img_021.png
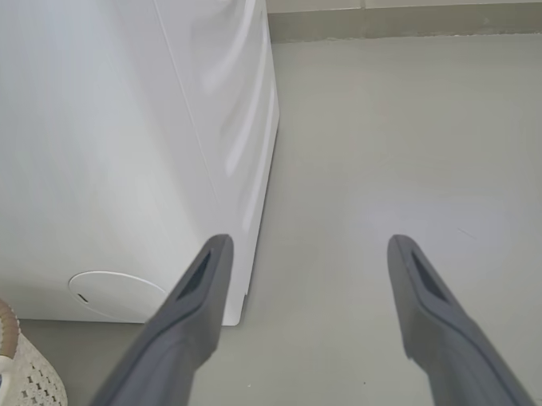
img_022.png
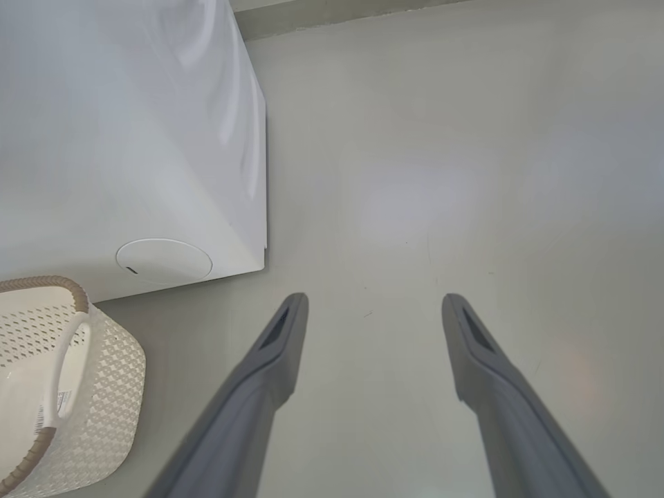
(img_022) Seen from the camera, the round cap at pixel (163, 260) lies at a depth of 43.8 cm.
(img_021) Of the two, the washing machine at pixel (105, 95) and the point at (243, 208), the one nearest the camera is the washing machine at pixel (105, 95).
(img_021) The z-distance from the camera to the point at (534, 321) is 39.7 cm.
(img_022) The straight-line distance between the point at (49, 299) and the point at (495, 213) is 57.7 cm.
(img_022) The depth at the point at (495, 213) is 47.2 cm.
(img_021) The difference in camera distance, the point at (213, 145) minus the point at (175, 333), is 26.5 cm.
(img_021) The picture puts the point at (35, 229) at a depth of 32.6 cm.
